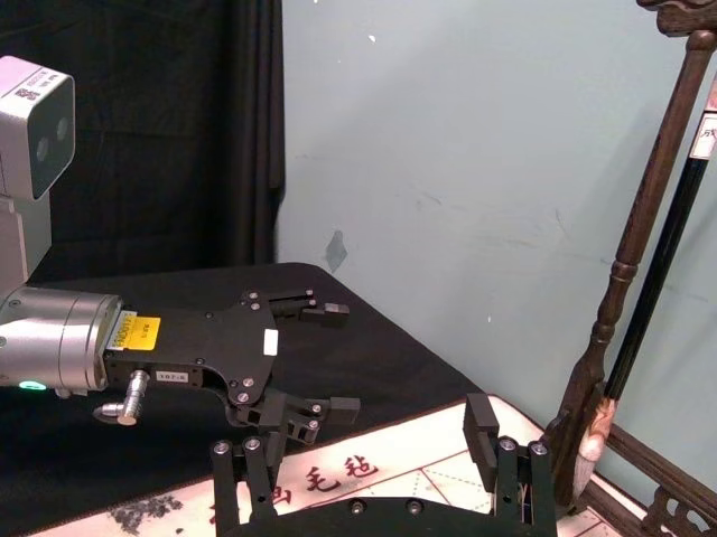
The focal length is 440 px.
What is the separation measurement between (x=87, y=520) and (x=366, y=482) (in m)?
0.20

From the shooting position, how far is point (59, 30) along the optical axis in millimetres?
681

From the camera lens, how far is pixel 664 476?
0.25 m

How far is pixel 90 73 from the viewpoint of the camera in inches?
28.36

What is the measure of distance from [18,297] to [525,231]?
41.1cm

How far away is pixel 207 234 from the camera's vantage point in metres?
0.93

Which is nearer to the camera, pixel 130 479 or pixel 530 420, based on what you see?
pixel 130 479

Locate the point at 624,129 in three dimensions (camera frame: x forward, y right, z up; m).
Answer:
(0.352, 0.217, 0.113)

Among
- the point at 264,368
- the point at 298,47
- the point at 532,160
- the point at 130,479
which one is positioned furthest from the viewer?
the point at 298,47

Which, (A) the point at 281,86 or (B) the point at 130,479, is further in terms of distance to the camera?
(A) the point at 281,86

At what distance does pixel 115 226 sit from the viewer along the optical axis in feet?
2.68

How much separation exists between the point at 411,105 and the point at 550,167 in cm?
21.7

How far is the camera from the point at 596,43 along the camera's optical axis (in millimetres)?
364

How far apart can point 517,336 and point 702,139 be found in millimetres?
287

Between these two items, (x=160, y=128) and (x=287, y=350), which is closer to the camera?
(x=287, y=350)

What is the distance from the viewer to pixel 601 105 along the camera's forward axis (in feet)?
1.20

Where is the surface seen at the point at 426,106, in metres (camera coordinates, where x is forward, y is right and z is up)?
(0.537, 0.087, 0.198)

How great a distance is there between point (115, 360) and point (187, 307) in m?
0.36

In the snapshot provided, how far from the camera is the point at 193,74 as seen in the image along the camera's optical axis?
0.81 meters

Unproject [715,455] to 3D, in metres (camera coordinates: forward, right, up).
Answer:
(0.319, 0.262, -0.136)

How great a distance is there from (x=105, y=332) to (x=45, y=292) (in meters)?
0.04

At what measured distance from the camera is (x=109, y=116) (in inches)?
29.75

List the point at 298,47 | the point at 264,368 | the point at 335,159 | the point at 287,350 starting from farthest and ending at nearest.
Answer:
the point at 298,47
the point at 335,159
the point at 287,350
the point at 264,368
